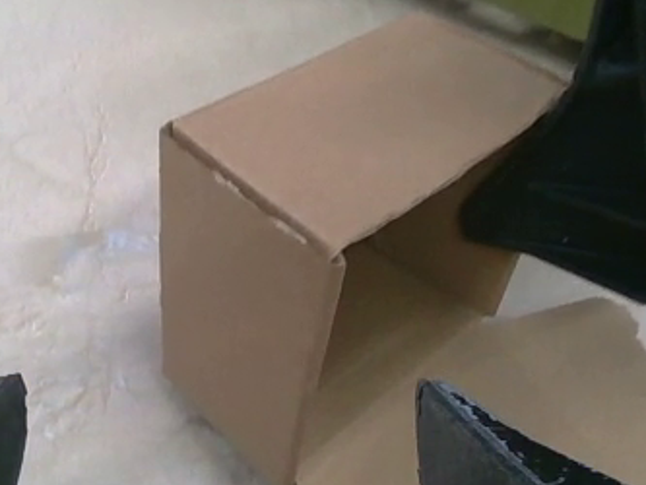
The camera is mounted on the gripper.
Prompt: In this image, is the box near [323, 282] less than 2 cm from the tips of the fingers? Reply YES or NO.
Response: NO

